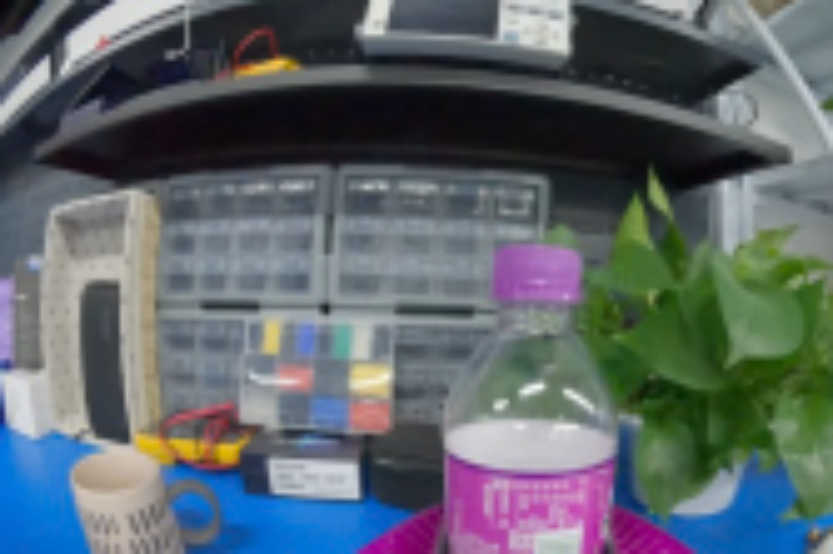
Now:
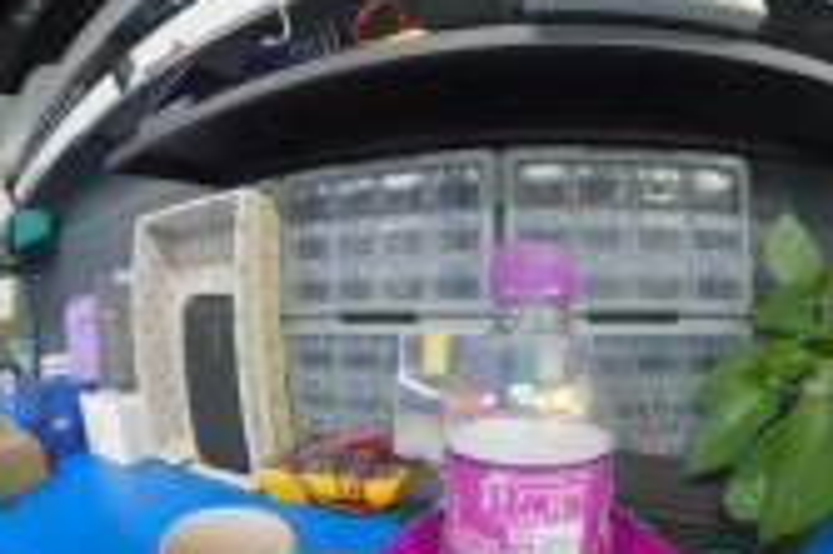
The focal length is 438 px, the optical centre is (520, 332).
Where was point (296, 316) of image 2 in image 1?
[167, 303]
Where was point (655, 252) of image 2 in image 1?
[457, 256]
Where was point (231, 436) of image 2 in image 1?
[114, 409]
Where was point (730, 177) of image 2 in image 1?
[531, 192]
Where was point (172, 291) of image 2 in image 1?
[71, 277]
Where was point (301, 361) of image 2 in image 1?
[170, 343]
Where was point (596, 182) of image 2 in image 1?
[411, 195]
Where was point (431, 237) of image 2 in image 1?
[276, 238]
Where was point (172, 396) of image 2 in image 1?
[68, 374]
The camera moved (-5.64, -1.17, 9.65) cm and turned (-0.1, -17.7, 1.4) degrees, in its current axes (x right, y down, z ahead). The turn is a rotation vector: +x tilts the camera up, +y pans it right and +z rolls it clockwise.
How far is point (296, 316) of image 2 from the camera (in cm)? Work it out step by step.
Same point in image 1: (167, 303)
Lens distortion: too large to triangulate
Estimated depth ≈ 49.4 cm
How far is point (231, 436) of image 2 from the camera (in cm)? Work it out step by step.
Same point in image 1: (114, 409)
Lens distortion: too large to triangulate
Estimated depth ≈ 42.4 cm
